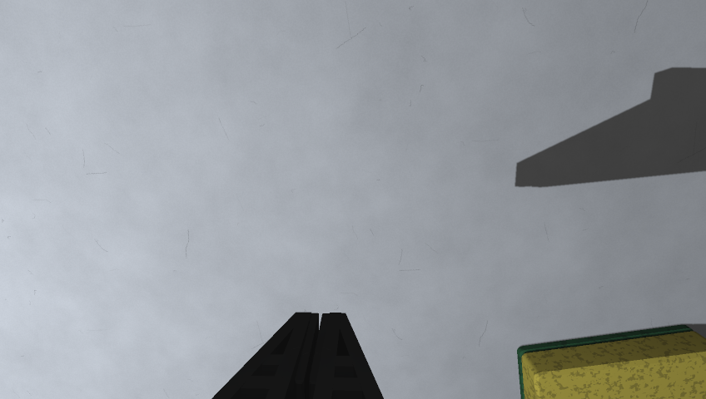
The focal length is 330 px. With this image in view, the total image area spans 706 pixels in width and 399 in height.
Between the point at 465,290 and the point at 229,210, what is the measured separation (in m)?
0.17

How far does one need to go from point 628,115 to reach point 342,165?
0.17 metres

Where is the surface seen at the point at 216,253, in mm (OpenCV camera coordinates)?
(-93, 36, 225)

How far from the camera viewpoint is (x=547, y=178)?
0.20 metres

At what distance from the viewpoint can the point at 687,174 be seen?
0.657ft

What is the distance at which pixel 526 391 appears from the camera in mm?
230

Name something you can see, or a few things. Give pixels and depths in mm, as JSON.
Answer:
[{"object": "sponge", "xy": [617, 366], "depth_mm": 205}]

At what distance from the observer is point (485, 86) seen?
192 mm

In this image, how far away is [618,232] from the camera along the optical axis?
8.31 inches

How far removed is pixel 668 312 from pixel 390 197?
20.4cm

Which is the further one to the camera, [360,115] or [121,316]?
[121,316]

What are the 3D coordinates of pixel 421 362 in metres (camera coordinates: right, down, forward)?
(0.050, 0.118, 0.241)

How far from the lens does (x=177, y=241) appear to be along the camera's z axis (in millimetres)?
224

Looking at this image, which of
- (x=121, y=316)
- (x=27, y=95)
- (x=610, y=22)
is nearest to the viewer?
(x=610, y=22)

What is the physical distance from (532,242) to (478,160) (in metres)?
0.07

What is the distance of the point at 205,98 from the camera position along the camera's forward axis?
19.9cm

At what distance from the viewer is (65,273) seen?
233mm

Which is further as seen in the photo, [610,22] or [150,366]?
[150,366]
